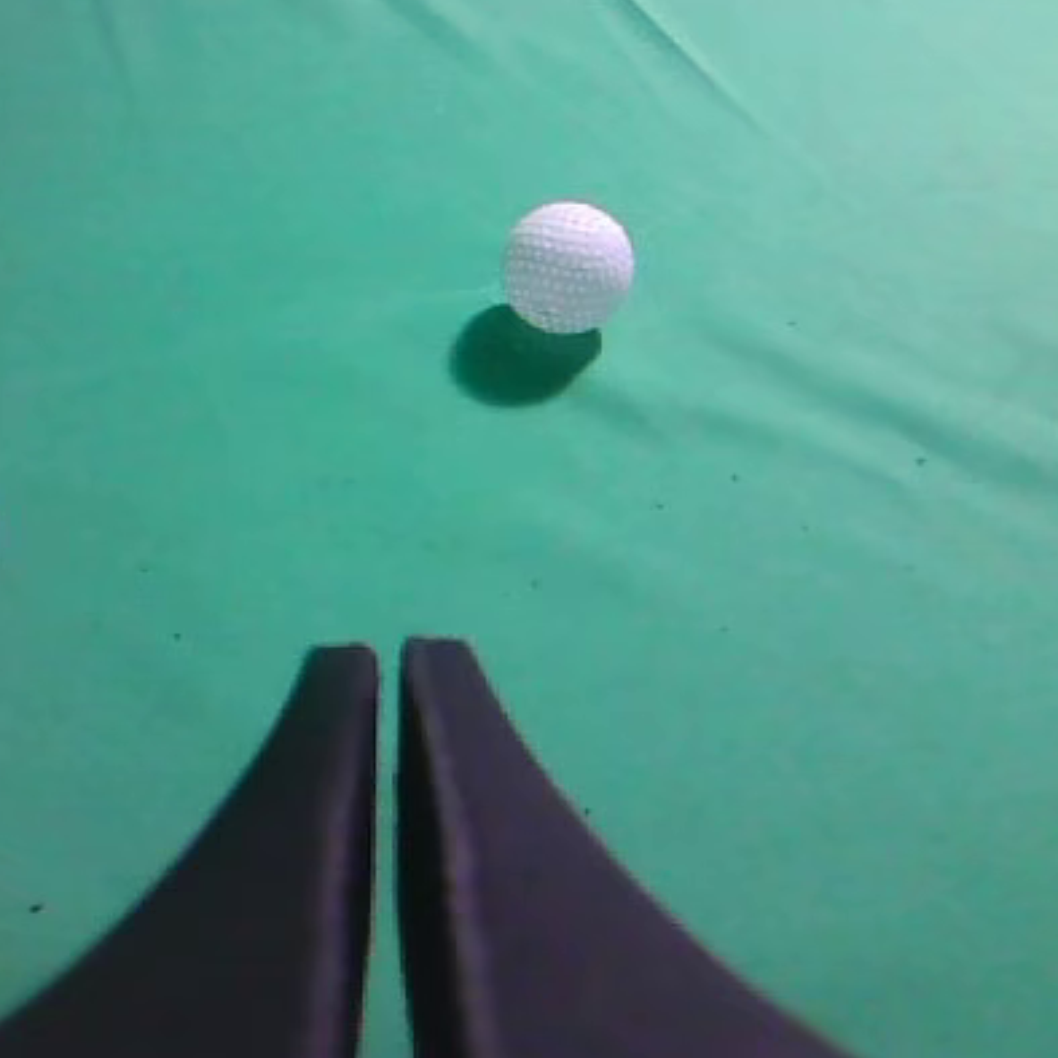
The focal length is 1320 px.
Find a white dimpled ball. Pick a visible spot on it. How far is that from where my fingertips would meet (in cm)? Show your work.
Where the fingertips would meet: at (395, 743), depth: about 12.0 cm
White dimpled ball: at (570, 251), depth: about 38.1 cm
Ahead = object depth - fingertip depth = 38.1 - 12.0 = 26.1 cm
Right of the fingertips: about 5.6 cm
Down from the fingertips: about -7.3 cm
Distance = sqrt(ahead^2 + right^2 + down^2) = sqrt(26.1^2 + 5.6^2 + (-7.3)^2) = 27.7 cm
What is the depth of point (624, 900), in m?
0.08
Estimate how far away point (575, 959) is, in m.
0.07
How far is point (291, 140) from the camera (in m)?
0.49
